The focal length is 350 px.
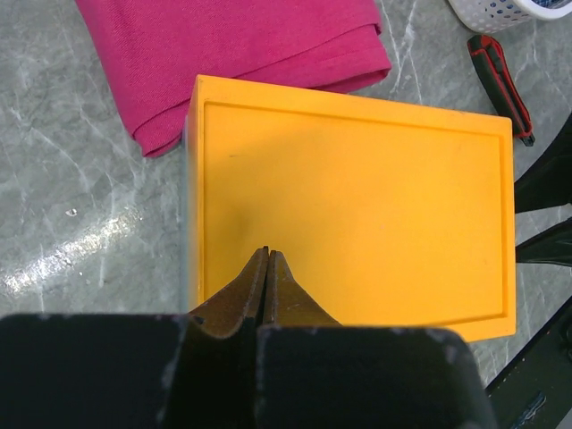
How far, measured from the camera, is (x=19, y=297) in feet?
0.91

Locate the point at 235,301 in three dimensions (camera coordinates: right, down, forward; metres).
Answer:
(-0.013, 0.022, 0.089)

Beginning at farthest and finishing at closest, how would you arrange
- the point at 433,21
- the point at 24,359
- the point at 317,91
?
the point at 433,21, the point at 317,91, the point at 24,359

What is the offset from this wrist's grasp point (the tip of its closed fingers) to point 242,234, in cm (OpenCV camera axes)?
(-1.7, -0.8, 4.1)

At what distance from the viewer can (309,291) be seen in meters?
0.20

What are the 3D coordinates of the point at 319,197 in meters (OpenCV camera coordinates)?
(0.020, -0.011, 0.206)

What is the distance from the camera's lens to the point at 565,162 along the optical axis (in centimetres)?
30.0

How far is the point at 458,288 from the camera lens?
242mm

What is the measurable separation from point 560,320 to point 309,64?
496 mm

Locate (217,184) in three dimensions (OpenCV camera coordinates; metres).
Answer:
(-0.036, -0.017, 0.186)

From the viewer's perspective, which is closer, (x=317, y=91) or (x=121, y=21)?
(x=317, y=91)

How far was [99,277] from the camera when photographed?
296mm

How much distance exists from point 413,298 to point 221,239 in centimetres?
13.2

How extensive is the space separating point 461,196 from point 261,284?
0.20m

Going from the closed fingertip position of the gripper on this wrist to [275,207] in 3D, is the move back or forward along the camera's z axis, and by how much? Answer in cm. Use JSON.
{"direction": "forward", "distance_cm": 4.8}

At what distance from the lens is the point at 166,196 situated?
316mm

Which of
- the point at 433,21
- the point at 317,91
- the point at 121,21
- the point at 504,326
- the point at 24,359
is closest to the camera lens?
the point at 24,359

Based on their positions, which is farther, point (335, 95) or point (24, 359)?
point (335, 95)

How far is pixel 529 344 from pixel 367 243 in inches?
16.48

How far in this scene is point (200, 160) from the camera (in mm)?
180

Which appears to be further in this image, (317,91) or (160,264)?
(160,264)

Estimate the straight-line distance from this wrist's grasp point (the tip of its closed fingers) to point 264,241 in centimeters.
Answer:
4.5

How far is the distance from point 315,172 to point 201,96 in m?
0.07

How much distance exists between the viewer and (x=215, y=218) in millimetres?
185

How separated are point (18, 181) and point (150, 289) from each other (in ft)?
0.45

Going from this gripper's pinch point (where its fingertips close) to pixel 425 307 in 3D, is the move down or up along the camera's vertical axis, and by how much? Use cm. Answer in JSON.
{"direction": "down", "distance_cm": 4.2}

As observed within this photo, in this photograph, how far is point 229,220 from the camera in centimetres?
18.8
